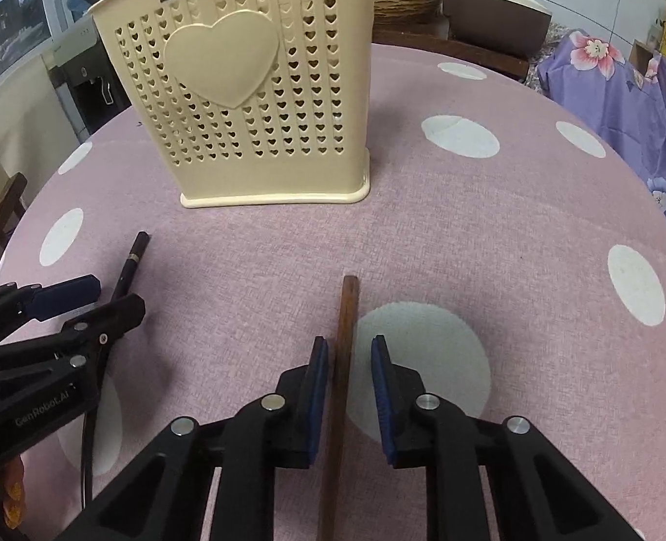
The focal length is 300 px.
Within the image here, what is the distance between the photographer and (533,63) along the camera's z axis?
401 mm

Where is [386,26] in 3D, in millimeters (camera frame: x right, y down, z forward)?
(110, -540, 491)

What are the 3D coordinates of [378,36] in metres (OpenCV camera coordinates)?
(0.088, -0.490, 0.482)

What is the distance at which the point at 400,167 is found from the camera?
0.649ft

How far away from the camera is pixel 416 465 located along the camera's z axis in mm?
64

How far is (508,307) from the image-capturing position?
135 millimetres

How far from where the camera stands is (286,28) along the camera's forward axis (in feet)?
0.304

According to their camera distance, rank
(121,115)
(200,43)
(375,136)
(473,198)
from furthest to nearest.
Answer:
(121,115) > (375,136) > (473,198) > (200,43)

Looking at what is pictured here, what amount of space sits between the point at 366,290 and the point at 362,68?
10.6cm

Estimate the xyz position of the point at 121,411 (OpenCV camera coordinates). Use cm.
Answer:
(-11.3, 7.4, 11.6)

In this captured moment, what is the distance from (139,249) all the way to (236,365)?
11.1 cm

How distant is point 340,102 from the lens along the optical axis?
5.04 inches

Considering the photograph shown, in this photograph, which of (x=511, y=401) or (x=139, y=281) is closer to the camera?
(x=511, y=401)

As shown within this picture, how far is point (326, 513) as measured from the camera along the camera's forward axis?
0.300 ft

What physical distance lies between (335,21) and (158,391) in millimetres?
186

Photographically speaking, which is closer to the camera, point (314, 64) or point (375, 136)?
point (314, 64)

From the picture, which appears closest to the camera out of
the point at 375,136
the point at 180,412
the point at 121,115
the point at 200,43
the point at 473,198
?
the point at 200,43

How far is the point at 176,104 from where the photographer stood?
0.125 metres

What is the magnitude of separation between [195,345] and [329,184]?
0.117 metres

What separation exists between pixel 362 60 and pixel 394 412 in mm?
135

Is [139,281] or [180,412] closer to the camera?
[180,412]

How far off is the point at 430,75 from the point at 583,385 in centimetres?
36.3

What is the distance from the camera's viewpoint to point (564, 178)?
0.189 m
